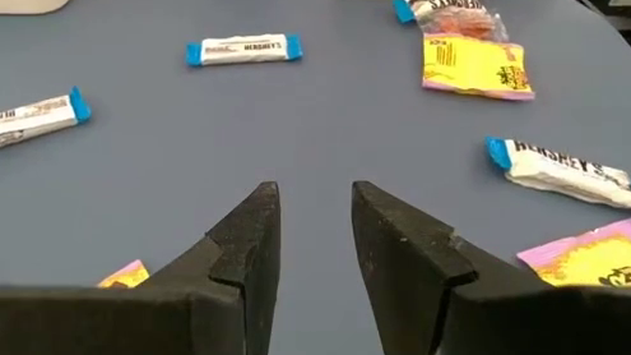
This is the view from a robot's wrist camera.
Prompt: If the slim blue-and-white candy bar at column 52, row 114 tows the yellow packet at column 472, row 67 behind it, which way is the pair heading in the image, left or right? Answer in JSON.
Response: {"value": "left"}

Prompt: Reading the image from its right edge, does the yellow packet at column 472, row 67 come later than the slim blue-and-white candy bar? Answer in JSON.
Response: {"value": "no"}

